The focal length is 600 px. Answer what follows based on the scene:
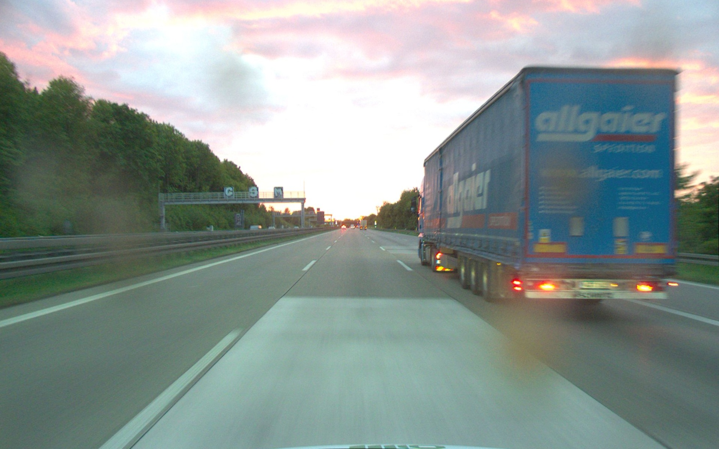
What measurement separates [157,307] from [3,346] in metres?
3.65

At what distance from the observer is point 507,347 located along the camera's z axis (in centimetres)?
758

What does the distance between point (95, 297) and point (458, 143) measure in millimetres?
9630

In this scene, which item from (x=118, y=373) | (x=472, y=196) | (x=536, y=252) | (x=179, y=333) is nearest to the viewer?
(x=118, y=373)

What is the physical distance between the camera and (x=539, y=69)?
360 inches

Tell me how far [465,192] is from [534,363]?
881cm

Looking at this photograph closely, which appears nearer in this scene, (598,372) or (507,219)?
(598,372)

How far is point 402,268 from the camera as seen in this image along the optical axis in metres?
21.8

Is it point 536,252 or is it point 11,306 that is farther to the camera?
point 11,306

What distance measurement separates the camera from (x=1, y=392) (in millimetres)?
5375

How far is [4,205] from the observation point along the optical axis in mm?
64116

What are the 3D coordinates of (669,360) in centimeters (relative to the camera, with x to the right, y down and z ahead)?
(349, 152, 694)

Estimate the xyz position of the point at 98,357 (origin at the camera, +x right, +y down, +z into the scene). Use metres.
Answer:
(-3.03, 1.48, 6.87)

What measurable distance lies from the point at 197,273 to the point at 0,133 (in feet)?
199

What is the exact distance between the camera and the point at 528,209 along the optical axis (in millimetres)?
9790

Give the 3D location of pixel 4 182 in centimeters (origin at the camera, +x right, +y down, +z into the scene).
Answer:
(-3968, -403, 6651)

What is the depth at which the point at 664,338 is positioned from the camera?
8271mm

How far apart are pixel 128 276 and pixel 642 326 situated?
43.6 feet

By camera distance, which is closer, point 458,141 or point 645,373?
point 645,373

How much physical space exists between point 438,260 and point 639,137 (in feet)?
39.3

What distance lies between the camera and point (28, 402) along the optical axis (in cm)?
509

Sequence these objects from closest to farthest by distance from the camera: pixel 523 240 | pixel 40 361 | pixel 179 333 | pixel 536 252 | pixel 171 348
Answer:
pixel 40 361 → pixel 171 348 → pixel 179 333 → pixel 536 252 → pixel 523 240

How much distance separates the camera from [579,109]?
8.71 m
